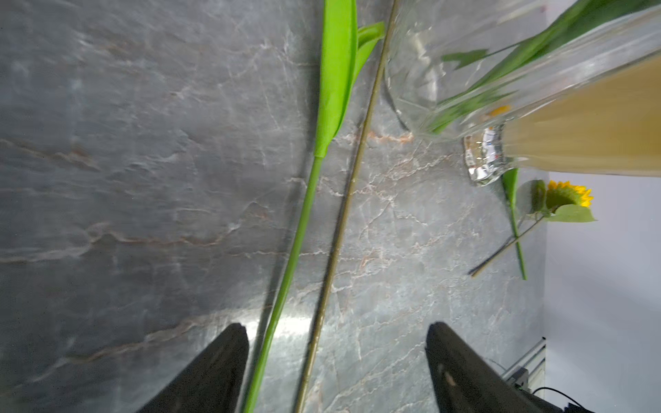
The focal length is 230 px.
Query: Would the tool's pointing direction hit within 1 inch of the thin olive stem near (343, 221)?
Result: Yes.
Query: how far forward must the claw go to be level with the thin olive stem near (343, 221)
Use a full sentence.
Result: To be level with the thin olive stem near (343, 221), the gripper must still advance 72 millimetres.
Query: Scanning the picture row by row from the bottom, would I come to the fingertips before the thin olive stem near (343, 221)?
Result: Yes.
